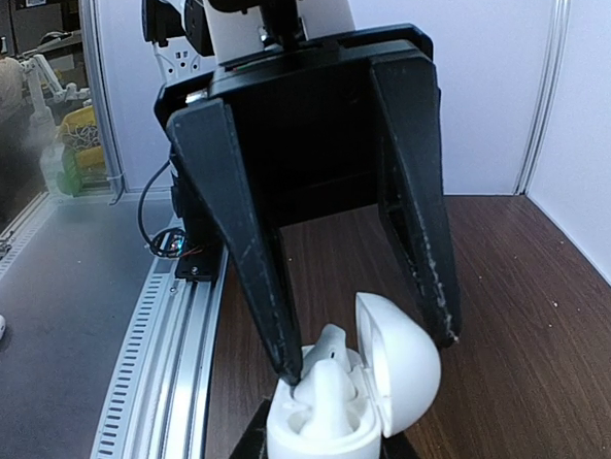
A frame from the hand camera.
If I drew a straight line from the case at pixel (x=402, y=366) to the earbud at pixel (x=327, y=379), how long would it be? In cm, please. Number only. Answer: 1.6
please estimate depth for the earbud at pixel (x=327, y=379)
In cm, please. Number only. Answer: 6.9
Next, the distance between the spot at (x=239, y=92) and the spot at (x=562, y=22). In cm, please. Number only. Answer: 88.5
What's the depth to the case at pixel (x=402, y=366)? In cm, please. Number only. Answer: 7.0
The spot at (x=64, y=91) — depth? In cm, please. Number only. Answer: 99.2
